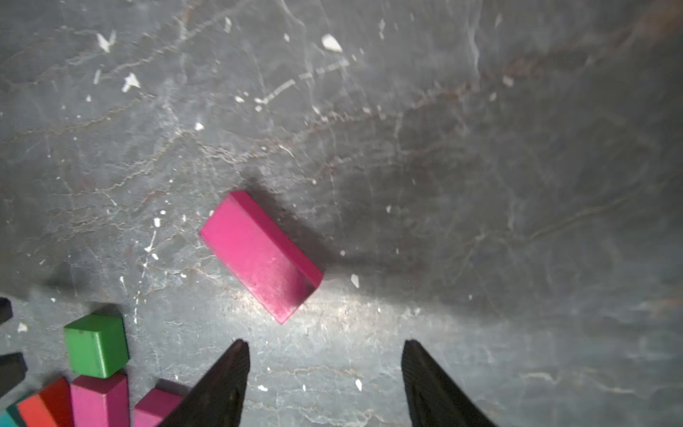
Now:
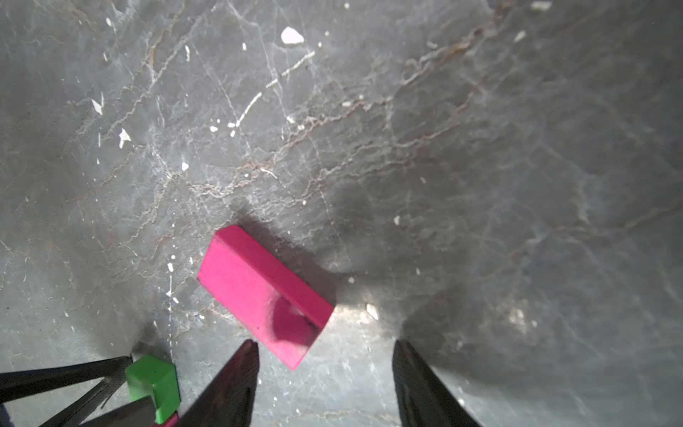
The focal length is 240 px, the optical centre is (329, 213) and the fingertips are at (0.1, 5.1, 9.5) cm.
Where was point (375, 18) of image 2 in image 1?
[401, 52]
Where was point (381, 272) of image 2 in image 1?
[368, 248]
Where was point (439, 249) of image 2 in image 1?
[416, 236]
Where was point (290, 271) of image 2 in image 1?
[289, 239]
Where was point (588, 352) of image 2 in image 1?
[499, 318]
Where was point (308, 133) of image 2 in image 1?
[330, 125]
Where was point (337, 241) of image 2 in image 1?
[336, 219]
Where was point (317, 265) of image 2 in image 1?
[314, 237]
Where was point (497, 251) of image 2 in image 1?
[455, 242]
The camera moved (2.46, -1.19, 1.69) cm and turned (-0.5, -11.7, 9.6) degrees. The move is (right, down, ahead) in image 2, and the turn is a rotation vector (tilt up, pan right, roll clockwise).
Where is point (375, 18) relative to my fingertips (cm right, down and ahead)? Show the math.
Match in image 1: (401, 52)
Lens distortion: small
With the camera's turn undone = (401, 52) rotated by (0.5, 11.7, -9.6) degrees = (427, 22)
Shift in x = 427 - 375 = 52 px
Pixels from centre = 427 - 329 = 98 px
Depth = (focal length · move right - pixels from centre · move ahead) / shift = (240 · 2.46 - 98 · 1.69) / 52 = (590.4 - 165.62) / 52 = 424.78 / 52 = 8.2 cm
Right of the camera ≈ 1.6 cm
Down from the camera ≈ -6.2 cm
From the fingertips = (right, down, depth) - fingertips = (1.6, -6.2, 8.2) - (0.1, 5.1, 9.5) = (1.5, -11.3, -1.3) cm
Is that point where the fingertips would close? no
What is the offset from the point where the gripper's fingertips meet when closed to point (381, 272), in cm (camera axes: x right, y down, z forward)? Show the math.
Match in image 1: (368, 248)
Lens distortion: small
With the camera's turn undone = (368, 248) rotated by (0.5, 11.7, -9.6) degrees = (426, 236)
Shift in x = 426 - 381 = 45 px
Pixels from centre = 426 - 329 = 97 px
Depth = (focal length · move right - pixels from centre · move ahead) / shift = (240 · 2.46 - 97 · 1.69) / 45 = (590.4 - 163.93) / 45 = 426.47 / 45 = 9.5 cm
Right of the camera = (x - centre x) · depth / focal length = (381 - 329) · 9.5 / 240 = 2.1 cm
Down from the camera = (y - centre y) · depth / focal length = (272 - 213) · 9.5 / 240 = 2.3 cm
From the fingertips = (right, down, depth) - fingertips = (2.1, 2.3, 9.5) - (0.1, 5.1, 9.5) = (2.0, -2.8, 0.0) cm
Is that point where the fingertips would close? no
